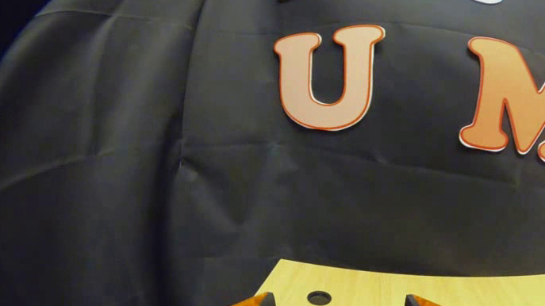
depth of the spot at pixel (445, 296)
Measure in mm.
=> Maybe 381 mm.
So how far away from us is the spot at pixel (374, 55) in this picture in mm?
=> It's 507 mm away.
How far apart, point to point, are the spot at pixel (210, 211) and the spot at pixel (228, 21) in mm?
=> 631 mm or so.
